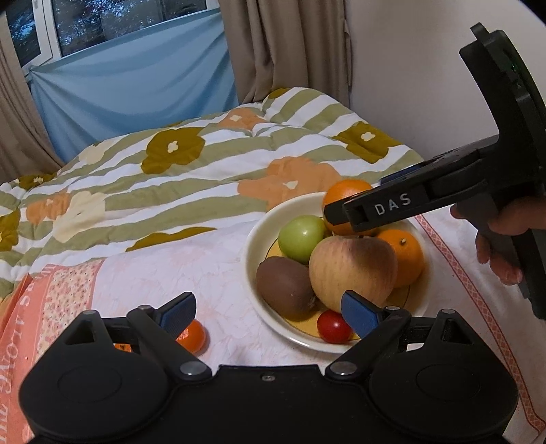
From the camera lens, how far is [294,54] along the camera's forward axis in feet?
3.149

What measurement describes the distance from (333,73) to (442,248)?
4.104ft

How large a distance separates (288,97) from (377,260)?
39.70 inches

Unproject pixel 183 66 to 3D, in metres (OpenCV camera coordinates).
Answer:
(-0.448, -0.895, 1.060)

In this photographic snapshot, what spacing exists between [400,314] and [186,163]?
786 mm

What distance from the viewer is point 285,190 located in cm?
65.0

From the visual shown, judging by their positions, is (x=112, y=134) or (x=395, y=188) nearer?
(x=395, y=188)

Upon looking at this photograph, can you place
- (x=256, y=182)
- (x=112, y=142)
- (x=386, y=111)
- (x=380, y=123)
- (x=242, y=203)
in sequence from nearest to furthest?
(x=242, y=203) → (x=256, y=182) → (x=112, y=142) → (x=386, y=111) → (x=380, y=123)

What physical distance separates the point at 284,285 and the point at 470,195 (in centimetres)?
16.3

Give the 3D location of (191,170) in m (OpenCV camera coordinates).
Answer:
(-0.240, -0.207, 0.746)

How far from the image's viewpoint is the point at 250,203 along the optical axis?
0.625 metres

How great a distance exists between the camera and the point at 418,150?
2.986ft

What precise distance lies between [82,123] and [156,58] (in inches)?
21.57

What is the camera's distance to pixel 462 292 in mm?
226

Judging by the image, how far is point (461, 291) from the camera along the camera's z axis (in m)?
0.227

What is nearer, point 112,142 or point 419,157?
point 419,157

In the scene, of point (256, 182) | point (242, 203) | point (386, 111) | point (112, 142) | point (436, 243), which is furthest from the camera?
point (386, 111)

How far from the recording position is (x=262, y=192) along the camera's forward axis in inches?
25.77

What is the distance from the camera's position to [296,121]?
94.6cm

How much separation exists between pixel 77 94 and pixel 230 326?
4.893ft

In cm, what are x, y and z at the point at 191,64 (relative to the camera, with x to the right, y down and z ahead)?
(-40.6, -90.9, 106.6)

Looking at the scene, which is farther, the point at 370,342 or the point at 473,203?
the point at 473,203

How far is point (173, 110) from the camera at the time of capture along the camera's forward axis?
1.206 metres
